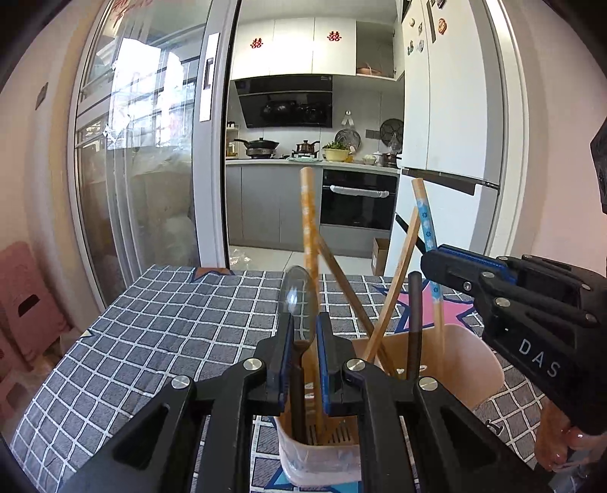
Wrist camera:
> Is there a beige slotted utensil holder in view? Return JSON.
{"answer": true}
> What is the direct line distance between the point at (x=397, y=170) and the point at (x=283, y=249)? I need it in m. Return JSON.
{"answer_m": 1.181}
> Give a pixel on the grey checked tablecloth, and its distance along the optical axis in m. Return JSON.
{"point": [152, 322], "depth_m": 0.325}
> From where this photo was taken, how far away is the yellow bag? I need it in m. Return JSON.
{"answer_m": null}
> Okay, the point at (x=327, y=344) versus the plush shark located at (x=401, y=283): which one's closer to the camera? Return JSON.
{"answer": null}
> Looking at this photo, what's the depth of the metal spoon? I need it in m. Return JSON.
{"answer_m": 0.131}
